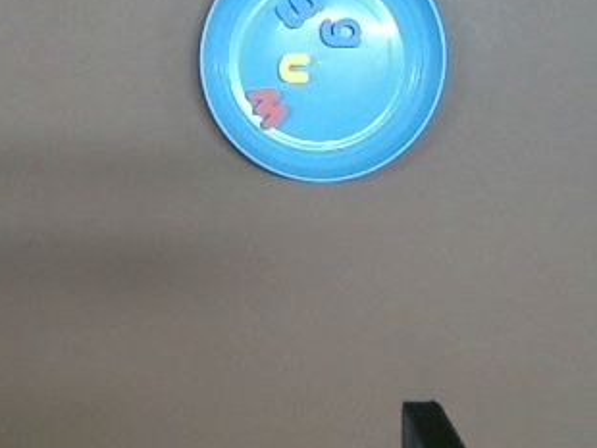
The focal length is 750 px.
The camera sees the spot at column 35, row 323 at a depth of 65.0 cm.
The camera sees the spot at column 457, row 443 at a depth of 13.7 cm.
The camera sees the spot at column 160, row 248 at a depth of 64.2 cm.
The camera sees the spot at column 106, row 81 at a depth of 60.6 cm.
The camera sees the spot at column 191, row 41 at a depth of 60.4 cm.
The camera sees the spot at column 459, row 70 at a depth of 62.4 cm.
